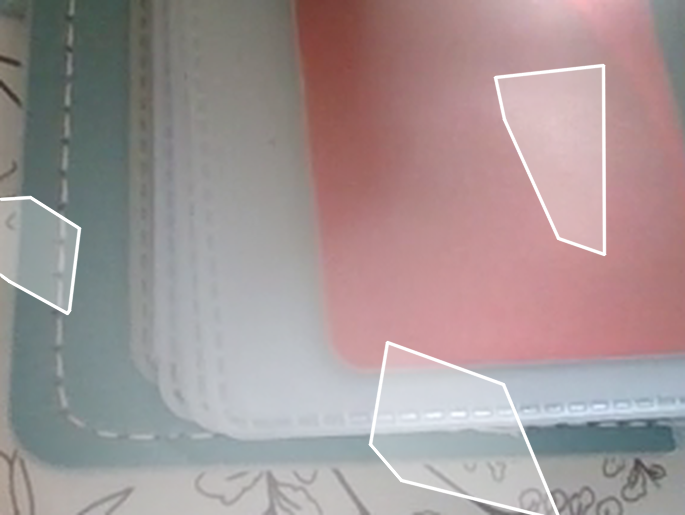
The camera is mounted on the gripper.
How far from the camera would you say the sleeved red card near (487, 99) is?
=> 8.6 cm
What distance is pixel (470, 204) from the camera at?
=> 8.2 cm
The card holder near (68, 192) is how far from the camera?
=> 7.6 cm
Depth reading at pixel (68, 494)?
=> 7.4 cm
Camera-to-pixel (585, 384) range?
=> 8.0 cm
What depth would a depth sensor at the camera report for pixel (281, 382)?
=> 7.4 cm
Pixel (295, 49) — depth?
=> 8.4 cm
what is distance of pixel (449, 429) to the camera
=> 7.9 cm
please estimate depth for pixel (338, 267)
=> 7.7 cm
